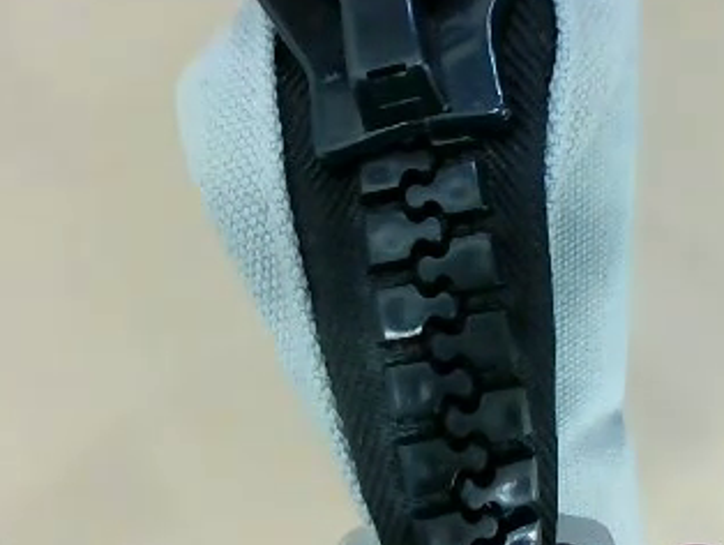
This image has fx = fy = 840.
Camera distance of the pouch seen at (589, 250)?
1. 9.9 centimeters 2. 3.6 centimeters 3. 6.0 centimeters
1
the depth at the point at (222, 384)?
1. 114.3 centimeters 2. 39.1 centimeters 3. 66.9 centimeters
2
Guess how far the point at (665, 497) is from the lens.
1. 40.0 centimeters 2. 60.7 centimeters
1
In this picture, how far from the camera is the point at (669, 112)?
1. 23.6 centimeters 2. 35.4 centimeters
2
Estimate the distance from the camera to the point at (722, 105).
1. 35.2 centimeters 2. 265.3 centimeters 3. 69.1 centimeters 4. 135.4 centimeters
1
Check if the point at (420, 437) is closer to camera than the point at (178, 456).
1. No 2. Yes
2
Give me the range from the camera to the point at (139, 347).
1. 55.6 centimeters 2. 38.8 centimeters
2
